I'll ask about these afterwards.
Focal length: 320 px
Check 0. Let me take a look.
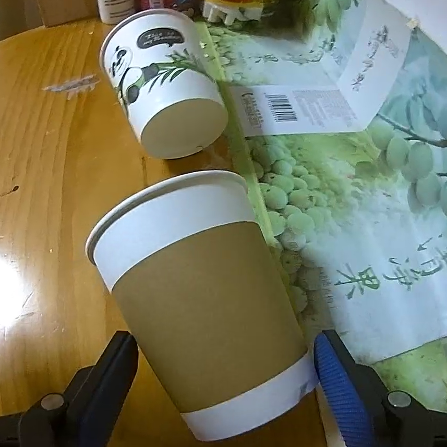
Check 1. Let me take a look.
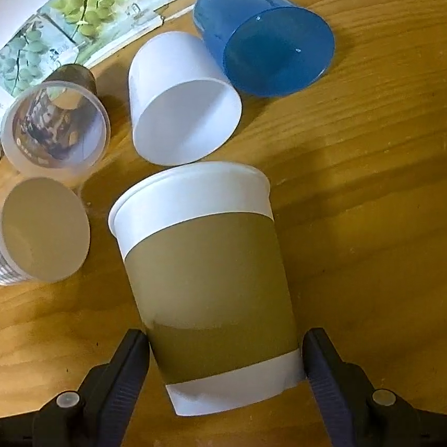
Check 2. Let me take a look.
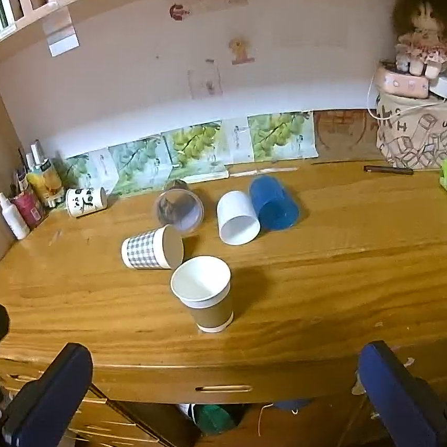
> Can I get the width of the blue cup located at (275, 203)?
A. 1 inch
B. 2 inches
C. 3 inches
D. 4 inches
C
